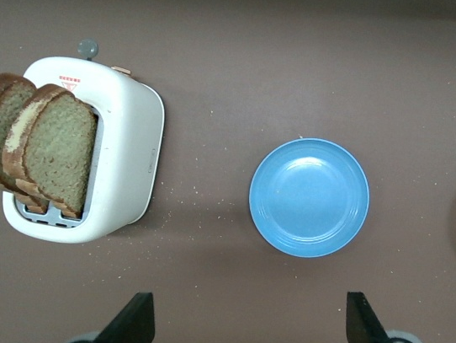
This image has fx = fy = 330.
In the image, should the white toaster move up or down to reach the blue plate near (309, 197)?
Answer: down
What's the sideways direction that gets the gripper clear of the white toaster?
Answer: right
Which direction, right or left, gets the blue plate near (309, 197) over to the white toaster?
Answer: left
